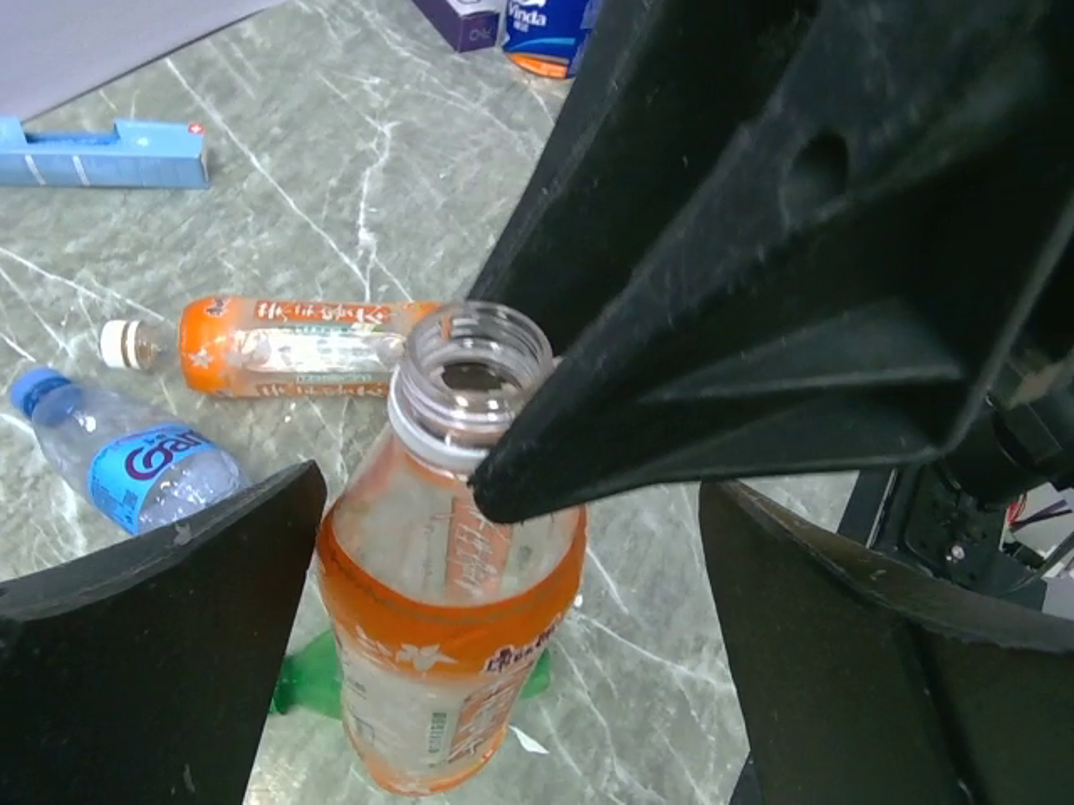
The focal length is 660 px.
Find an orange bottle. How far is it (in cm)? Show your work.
Location: (244, 344)
Opposite edges: (265, 394), (269, 299)
Apparent span = sqrt((269 - 265)^2 + (394 - 299)^2) = 95 px
True span ≈ 6.1 cm
Depth = focal length * true span / apparent span = 660 * 6.1 / 95 = 42.4 cm
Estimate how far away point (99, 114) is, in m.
0.54
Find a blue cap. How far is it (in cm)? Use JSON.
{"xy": [39, 381], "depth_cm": 38.6}
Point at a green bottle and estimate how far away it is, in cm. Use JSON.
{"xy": [311, 678], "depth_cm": 33.8}
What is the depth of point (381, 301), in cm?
50.5
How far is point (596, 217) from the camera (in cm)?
10.7
